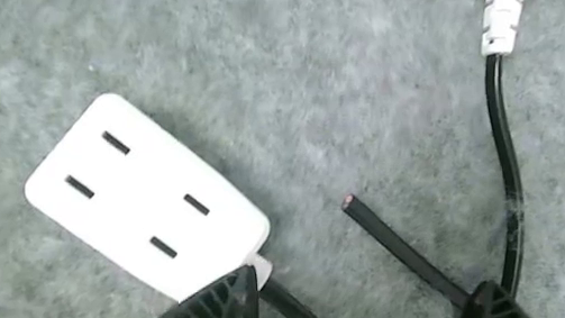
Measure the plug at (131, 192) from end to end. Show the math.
Physical size ≈ 4.7 cm
Edge pixels: (62, 139), (233, 270)
Size in pixels = sqrt((233 - 62)^2 + (270 - 139)^2) = 215 px
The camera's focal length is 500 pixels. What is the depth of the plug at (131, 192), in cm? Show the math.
Depth = focal length * physical size / size in pixels = 500 * 4.7 / 215 = 10.9 cm
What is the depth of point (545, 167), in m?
0.159
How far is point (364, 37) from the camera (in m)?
0.144
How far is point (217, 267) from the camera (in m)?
0.116
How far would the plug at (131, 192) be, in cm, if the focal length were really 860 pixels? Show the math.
Depth = focal length * physical size / size in pixels = 860 * 4.7 / 215 = 18.8 cm
